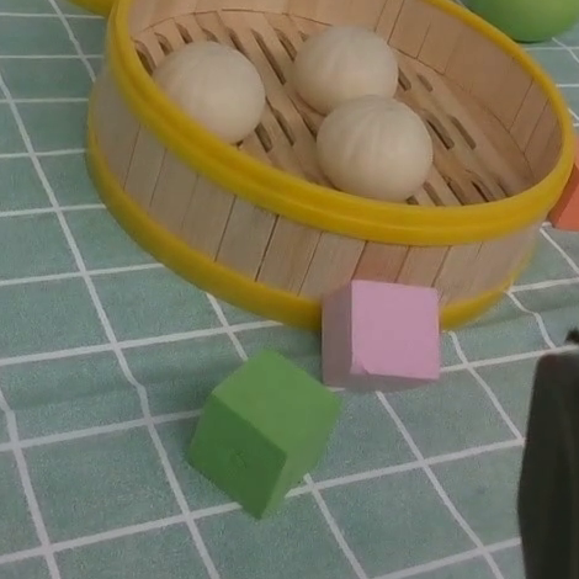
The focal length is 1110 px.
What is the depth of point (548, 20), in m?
0.704
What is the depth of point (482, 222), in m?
0.439
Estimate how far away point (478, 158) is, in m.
0.541
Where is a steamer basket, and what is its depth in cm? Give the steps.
Location: (234, 214)
Opposite edges: (106, 50), (538, 235)
Size in the image = √((538 − 106)² + (235 − 50)²) = 470 px
True size ≈ 19.6 cm
Distance = focal length × true size ÷ size in the image = 1110 × 19.6 ÷ 470 = 46.3 cm
